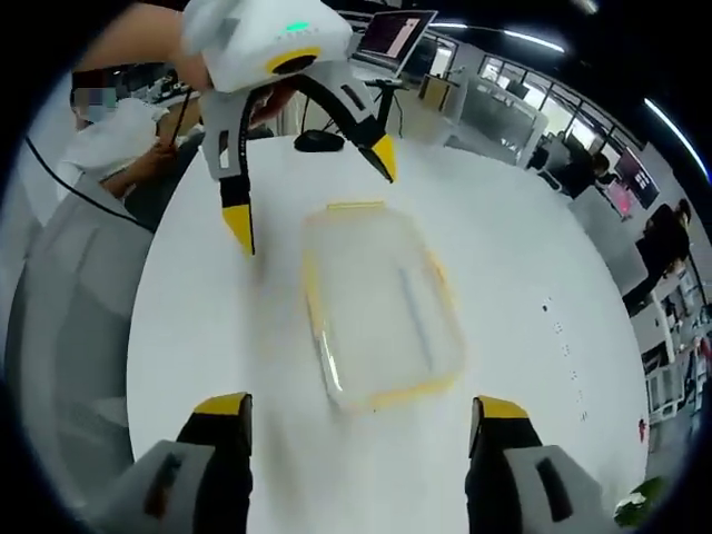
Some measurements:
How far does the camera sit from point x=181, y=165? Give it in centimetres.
49.4 cm
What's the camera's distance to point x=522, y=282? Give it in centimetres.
31.6 cm
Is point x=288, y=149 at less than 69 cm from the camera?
yes
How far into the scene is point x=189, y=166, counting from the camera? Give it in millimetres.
354 mm
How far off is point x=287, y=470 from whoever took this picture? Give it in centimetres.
15.2 cm
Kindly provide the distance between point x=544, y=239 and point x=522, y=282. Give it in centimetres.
21.1 cm
